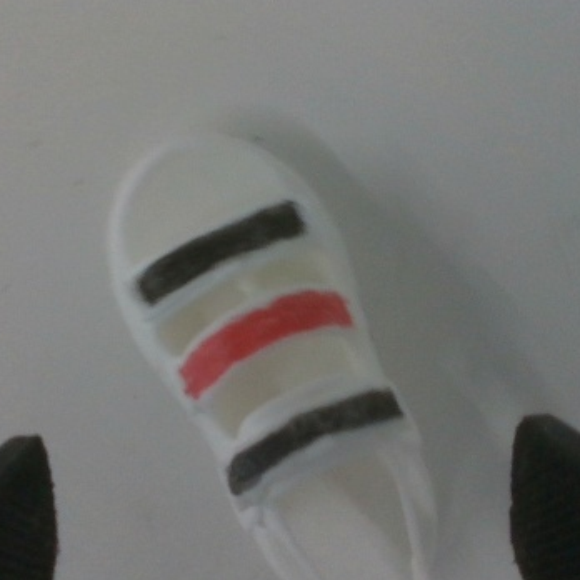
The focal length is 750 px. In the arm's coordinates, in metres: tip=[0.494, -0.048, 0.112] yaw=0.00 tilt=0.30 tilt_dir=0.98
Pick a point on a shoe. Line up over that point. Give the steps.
Shoe: at (267, 370)
Going straight down, the gripper lands at: (250, 407)
Offset right in the image ≈ 0.004 m
Offset up in the image ≈ 0.007 m
Image right, in the arm's axes = (cos(yaw), sin(yaw)) = (cos(0.00), sin(0.00)) = (1.000, 0.000)
Image up, in the arm's axes = (-sin(yaw), cos(yaw)) = (0.000, 1.000)
Move = offset right × image right + offset up × image up = 0.004 × (1.000, 0.000) + 0.007 × (0.000, 1.000) = (0.004, 0.007) m
New position = tip + move = (0.494, -0.048) + (0.004, 0.007) = (0.498, -0.041) m
Distance to move = √(0.004² + 0.007²) = 0.008 m
Lined up before moving (within 0.02 m)? 0.008 < 0.02, so yes
